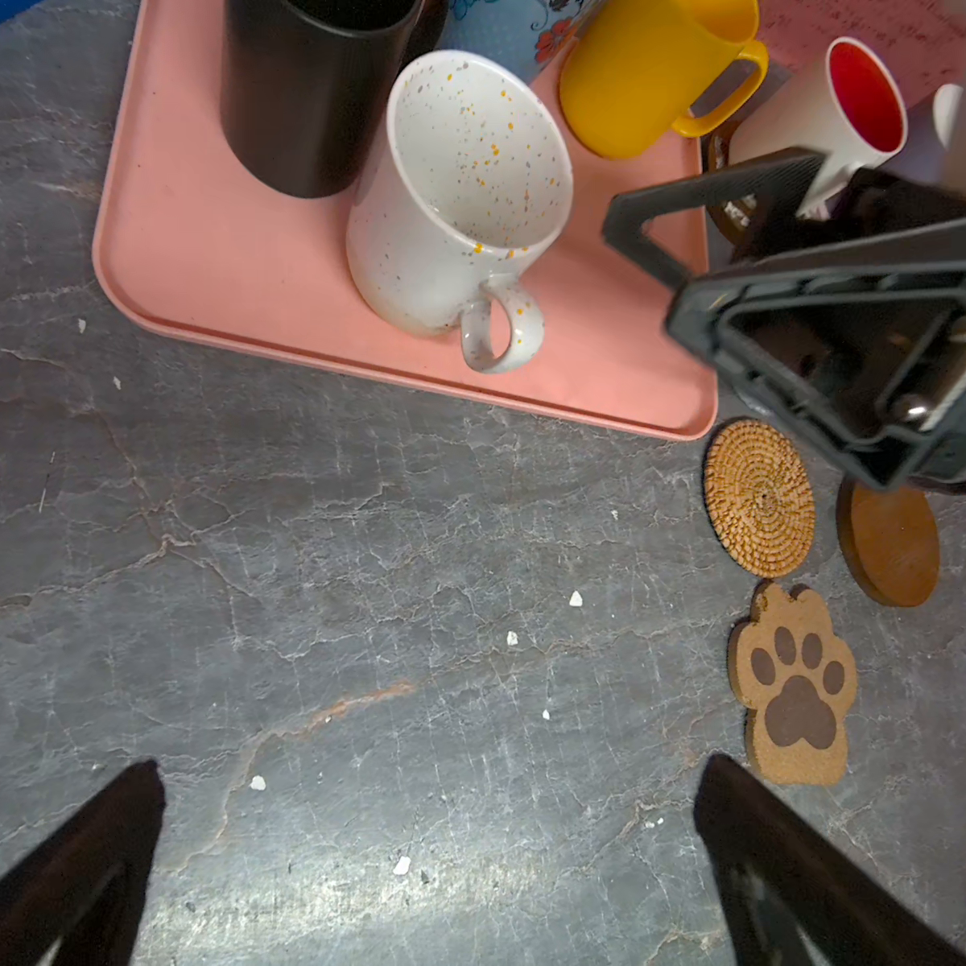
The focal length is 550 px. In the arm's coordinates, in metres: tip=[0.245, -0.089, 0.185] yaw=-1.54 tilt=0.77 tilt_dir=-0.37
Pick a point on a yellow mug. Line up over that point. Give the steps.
Yellow mug: at (658, 48)
Spot straight below the gripper: (286, 681)
Offset right in the picture ≈ 0.179 m
Offset up in the picture ≈ 0.327 m
Picture right, in the arm's axes = (cos(yaw), sin(yaw)) = (cos(-1.54), sin(-1.54)) = (0.031, -1.000)
Picture up, in the arm's axes = (-sin(yaw), cos(yaw)) = (1.000, 0.031)
Move = offset right × picture right + offset up × picture up = 0.179 × (0.031, -1.000) + 0.327 × (1.000, 0.031) = (0.333, -0.169) m
Target = tip + move = (0.245, -0.089) + (0.333, -0.169) = (0.578, -0.258) m
Distance to move = √(0.333² + (-0.169)²) = 0.373 m
Already lined up (within 0.02 m)? 0.373 ≥ 0.02, so no
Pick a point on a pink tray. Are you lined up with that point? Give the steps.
Pink tray: at (218, 259)
Spot straight below the gripper: (286, 681)
Offset right in the picture ≈ -0.046 m
Offset up in the picture ≈ 0.195 m
Picture right, in the arm's axes = (cos(yaw), sin(yaw)) = (cos(-1.54), sin(-1.54)) = (0.031, -1.000)
Picture up, in the arm's axes = (-sin(yaw), cos(yaw)) = (1.000, 0.031)
Move = offset right × picture right + offset up × picture up = -0.046 × (0.031, -1.000) + 0.195 × (1.000, 0.031) = (0.194, 0.052) m
Target = tip + move = (0.245, -0.089) + (0.194, 0.052) = (0.439, -0.037) m
Distance to move = √(0.194² + 0.052²) = 0.201 m
Lined up (within 0.02 m)? 0.201 ≥ 0.02, so no
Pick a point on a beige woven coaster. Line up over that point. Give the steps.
Beige woven coaster: at (760, 501)
Spot straight below the gripper: (286, 681)
Offset right in the picture ≈ 0.325 m
Offset up in the picture ≈ 0.103 m
Picture right, in the arm's axes = (cos(yaw), sin(yaw)) = (cos(-1.54), sin(-1.54)) = (0.031, -1.000)
Picture up, in the arm's axes = (-sin(yaw), cos(yaw)) = (1.000, 0.031)
Move = offset right × picture right + offset up × picture up = 0.325 × (0.031, -1.000) + 0.103 × (1.000, 0.031) = (0.113, -0.322) m
Target = tip + move = (0.245, -0.089) + (0.113, -0.322) = (0.358, -0.411) m
Distance to move = √(0.113² + (-0.322)²) = 0.341 m
Already lined up (within 0.02 m)? 0.341 ≥ 0.02, so no
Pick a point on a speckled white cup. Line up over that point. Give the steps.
Speckled white cup: at (464, 189)
Spot straight below the gripper: (286, 681)
Offset right in the picture ≈ 0.071 m
Offset up in the picture ≈ 0.233 m
Picture right, in the arm's axes = (cos(yaw), sin(yaw)) = (cos(-1.54), sin(-1.54)) = (0.031, -1.000)
Picture up, in the arm's axes = (-sin(yaw), cos(yaw)) = (1.000, 0.031)
Move = offset right × picture right + offset up × picture up = 0.071 × (0.031, -1.000) + 0.233 × (1.000, 0.031) = (0.235, -0.064) m
Target = tip + move = (0.245, -0.089) + (0.235, -0.064) = (0.480, -0.153) m
Distance to move = √(0.235² + (-0.064)²) = 0.244 m
Already lined up (within 0.02 m)? 0.244 ≥ 0.02, so no
